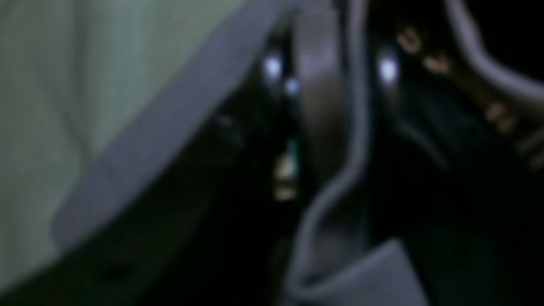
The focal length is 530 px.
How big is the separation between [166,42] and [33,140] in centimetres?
6.9

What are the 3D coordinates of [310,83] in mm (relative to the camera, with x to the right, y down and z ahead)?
(7, -13, 94)

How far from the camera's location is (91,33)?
21.2 centimetres

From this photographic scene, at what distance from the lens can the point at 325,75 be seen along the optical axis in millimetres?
94

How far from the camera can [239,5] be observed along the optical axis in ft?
0.579

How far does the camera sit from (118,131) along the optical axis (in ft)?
0.658

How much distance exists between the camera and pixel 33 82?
0.224 metres

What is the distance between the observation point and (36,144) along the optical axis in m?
0.222

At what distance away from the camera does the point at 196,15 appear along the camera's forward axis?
191 millimetres

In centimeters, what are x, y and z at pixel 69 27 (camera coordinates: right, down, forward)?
(-7.8, -5.0, 21.7)

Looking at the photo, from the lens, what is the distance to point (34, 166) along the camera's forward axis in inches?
8.72

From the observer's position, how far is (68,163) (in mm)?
214

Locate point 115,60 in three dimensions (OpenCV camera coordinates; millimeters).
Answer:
(-58, -36, 207)
